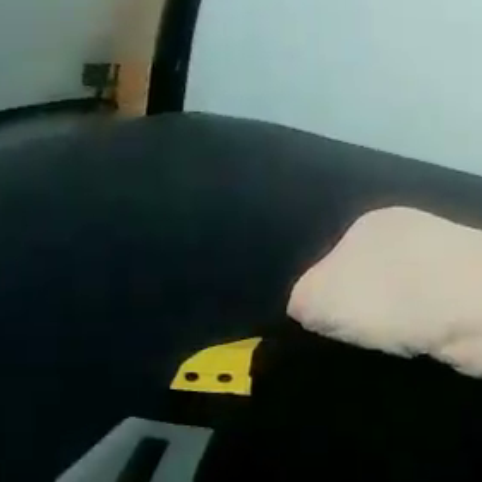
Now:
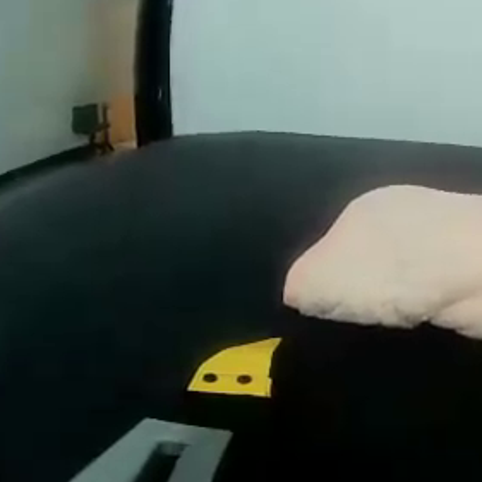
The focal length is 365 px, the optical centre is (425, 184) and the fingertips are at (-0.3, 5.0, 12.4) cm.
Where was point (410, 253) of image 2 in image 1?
[416, 282]
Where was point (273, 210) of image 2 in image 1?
[278, 211]
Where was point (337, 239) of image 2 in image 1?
[344, 256]
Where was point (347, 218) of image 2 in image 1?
[354, 235]
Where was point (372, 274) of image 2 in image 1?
[377, 299]
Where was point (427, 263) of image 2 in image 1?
[436, 298]
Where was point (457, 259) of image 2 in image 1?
[460, 296]
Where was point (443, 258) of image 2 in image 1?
[451, 295]
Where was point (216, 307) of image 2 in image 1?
[216, 305]
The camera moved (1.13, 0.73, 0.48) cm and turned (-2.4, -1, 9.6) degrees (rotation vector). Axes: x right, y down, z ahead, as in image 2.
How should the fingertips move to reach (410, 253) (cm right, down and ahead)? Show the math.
Match in image 1: (416, 282)
Lens distortion: small
With the camera's turn undone = (416, 282) rotated by (2.4, 1, -9.6) degrees = (437, 265)
Parallax in x = 437 - 410 = 27 px
Pixels from centre = 437 - 425 = 12 px
Depth = (focal length · move right - pixels from centre · move ahead) / parallax = (365 · 1.13 - 12 · 0.48) / 27 = (412.45 - 5.76) / 27 = 406.69 / 27 = 15.1 cm
Right of the camera = (x - centre x) · depth / focal length = (410 - 425) · 15.1 / 365 = -0.6 cm
Down from the camera = (y - centre y) · depth / focal length = (253 - 184) · 15.1 / 365 = 2.9 cm
Offset = (right, down, depth) - fingertips = (-0.6, 2.9, 15.1) - (-0.3, 5.0, 12.4) = (-0.3, -2.1, 2.7) cm
Between the fingers? no
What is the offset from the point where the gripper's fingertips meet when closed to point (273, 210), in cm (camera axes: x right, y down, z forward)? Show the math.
Match in image 1: (278, 211)
Lens distortion: too large to triangulate
Depth ≈ 20.7 cm
Right of the camera ≈ -9.2 cm
Down from the camera ≈ 1.5 cm
Offset = (right, down, depth) - fingertips = (-9.2, 1.5, 20.7) - (-0.3, 5.0, 12.4) = (-8.9, -3.5, 8.3) cm
Between the fingers? no
